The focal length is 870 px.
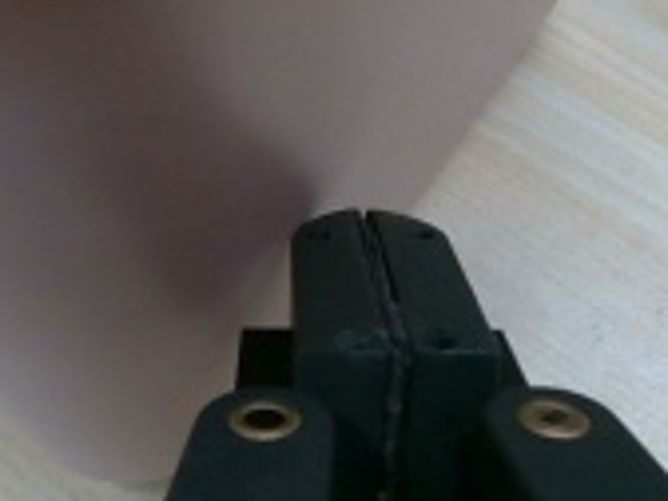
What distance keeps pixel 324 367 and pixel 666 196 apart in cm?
12.1

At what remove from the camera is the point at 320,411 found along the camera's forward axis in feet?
0.239

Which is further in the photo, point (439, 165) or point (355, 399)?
point (439, 165)

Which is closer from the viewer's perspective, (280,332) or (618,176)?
(280,332)

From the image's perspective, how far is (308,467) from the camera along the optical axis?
2.60 inches

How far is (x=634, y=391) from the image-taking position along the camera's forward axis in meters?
0.157

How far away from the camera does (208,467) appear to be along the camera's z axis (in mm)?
66

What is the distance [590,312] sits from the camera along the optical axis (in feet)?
0.536

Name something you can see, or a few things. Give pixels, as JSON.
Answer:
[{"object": "pink box", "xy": [41, 49]}]

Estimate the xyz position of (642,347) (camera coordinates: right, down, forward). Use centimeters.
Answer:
(5.6, 1.8, 16.1)

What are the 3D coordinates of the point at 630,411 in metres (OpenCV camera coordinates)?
(0.051, 0.028, 0.155)

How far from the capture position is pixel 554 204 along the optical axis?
173 mm

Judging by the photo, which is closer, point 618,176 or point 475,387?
point 475,387

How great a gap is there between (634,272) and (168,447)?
96 mm

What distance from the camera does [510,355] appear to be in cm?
8.5

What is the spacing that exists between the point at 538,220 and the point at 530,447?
10.7cm

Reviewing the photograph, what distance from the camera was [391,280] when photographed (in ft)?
0.299

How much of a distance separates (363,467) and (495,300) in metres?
0.088
